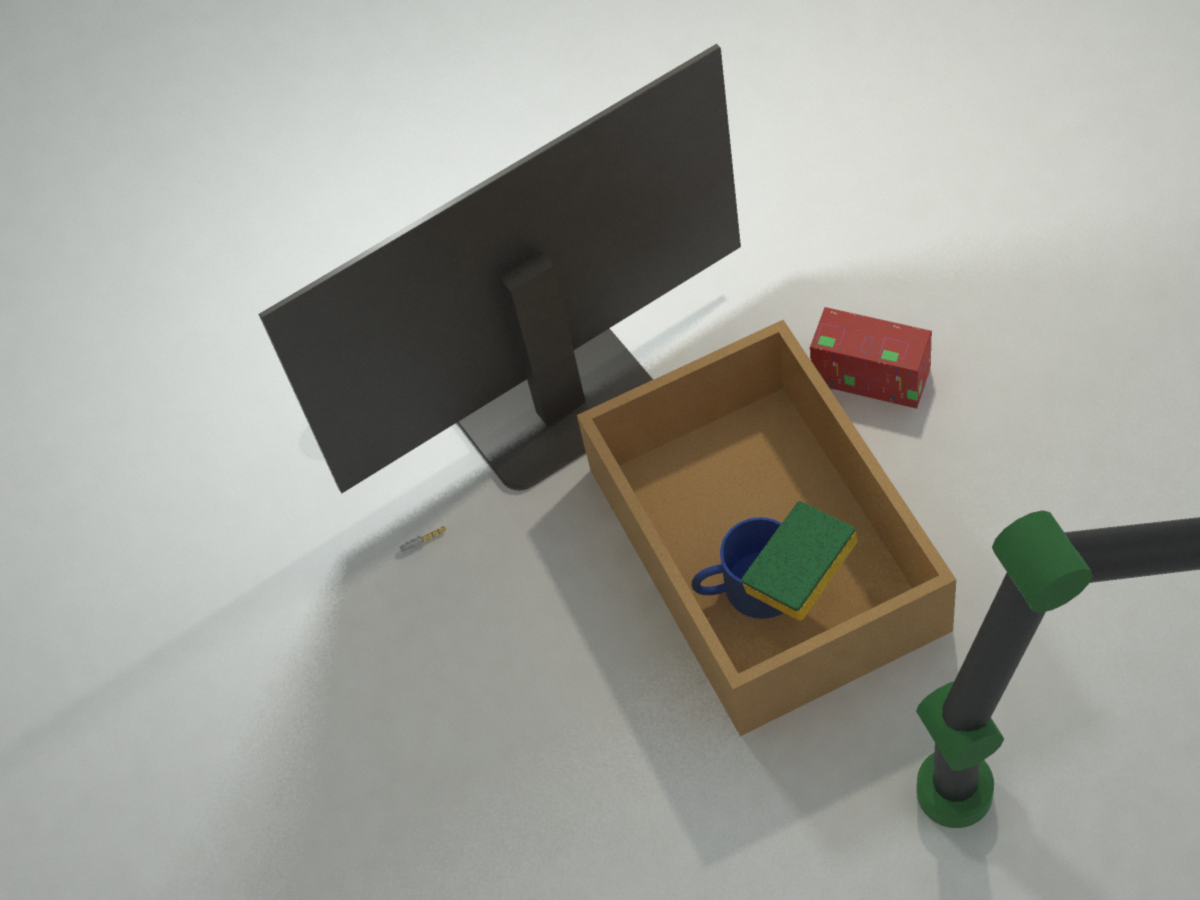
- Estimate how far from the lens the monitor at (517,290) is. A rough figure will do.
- Its depth is about 2.1 metres.
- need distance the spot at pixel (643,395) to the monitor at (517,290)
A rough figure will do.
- Roughly 0.2 metres.
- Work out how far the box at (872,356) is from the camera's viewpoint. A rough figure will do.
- The camera is 2.3 metres from the box at (872,356).
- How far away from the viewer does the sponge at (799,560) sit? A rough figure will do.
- Depth: 2.1 metres.
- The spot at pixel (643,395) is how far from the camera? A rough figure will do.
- Maybe 2.2 metres.
